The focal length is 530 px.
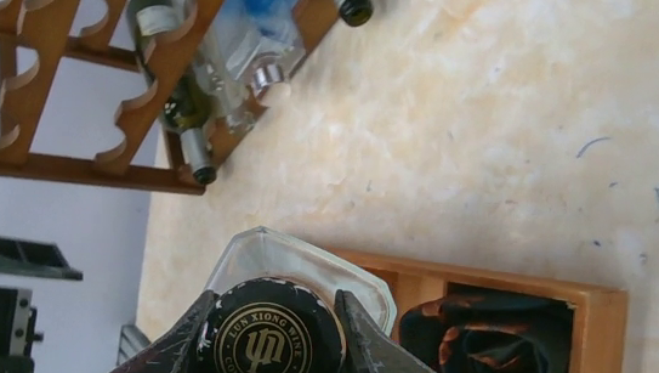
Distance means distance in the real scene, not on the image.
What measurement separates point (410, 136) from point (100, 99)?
0.599 meters

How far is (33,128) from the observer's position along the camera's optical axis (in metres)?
0.518

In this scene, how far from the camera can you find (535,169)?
35.4 cm

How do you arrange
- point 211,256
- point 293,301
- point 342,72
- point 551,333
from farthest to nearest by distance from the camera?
point 211,256
point 342,72
point 551,333
point 293,301

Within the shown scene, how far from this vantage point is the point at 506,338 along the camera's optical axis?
293 millimetres

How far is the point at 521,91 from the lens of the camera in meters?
0.368

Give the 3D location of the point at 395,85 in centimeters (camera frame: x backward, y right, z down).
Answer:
(-45.9, 5.5, -8.5)

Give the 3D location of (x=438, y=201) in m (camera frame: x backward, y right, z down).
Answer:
(-0.410, 0.083, 0.012)

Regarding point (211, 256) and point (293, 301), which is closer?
point (293, 301)

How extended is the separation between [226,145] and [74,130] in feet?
1.080

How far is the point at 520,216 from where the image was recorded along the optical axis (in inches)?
14.08

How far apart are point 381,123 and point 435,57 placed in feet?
0.232

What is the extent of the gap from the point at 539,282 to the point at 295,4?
13.57 inches

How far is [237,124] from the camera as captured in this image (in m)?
0.585

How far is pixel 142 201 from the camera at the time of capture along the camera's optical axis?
903 mm

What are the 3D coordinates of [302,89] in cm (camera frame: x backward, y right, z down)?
(-55.9, -2.9, -10.1)

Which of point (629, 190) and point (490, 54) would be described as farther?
point (490, 54)

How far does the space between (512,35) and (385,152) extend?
0.135m

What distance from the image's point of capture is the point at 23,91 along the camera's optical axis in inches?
18.72

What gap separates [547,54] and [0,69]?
613mm

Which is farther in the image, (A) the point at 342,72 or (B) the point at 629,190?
(A) the point at 342,72

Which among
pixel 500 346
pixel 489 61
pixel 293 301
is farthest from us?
pixel 489 61

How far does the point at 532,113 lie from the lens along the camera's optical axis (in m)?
0.360
